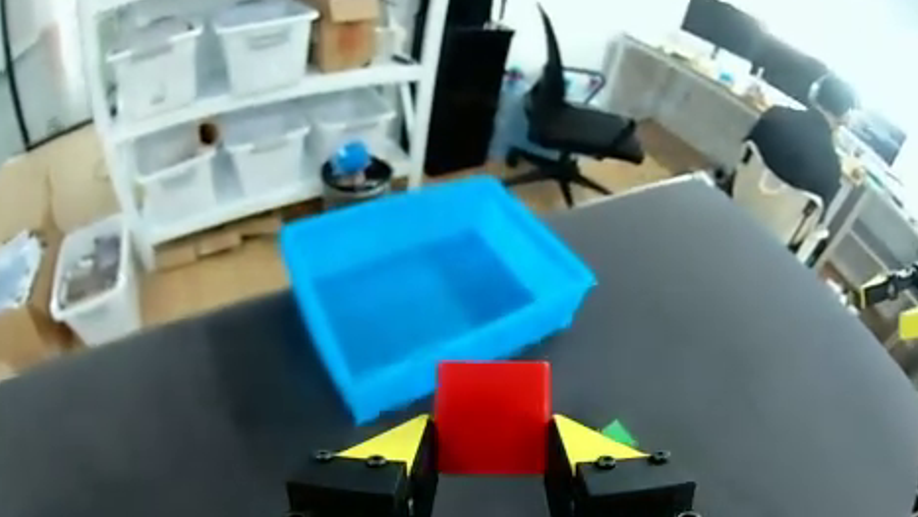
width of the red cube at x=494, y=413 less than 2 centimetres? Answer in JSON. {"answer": false}
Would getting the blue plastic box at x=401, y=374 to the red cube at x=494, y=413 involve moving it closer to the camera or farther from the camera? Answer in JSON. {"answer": "closer"}
